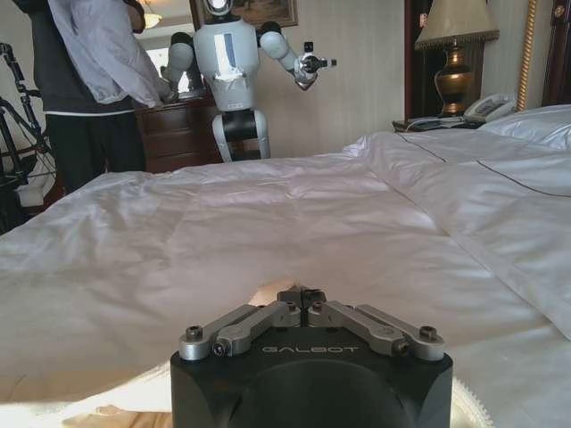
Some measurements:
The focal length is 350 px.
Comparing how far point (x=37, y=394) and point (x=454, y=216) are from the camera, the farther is point (x=454, y=216).
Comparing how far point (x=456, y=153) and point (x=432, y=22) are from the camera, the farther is point (x=432, y=22).
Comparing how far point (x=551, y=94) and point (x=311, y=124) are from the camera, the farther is point (x=311, y=124).
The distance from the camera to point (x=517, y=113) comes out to 1.41 m.
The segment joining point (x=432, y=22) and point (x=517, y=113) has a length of 0.87 m.
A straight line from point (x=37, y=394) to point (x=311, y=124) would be 3.25 m long.
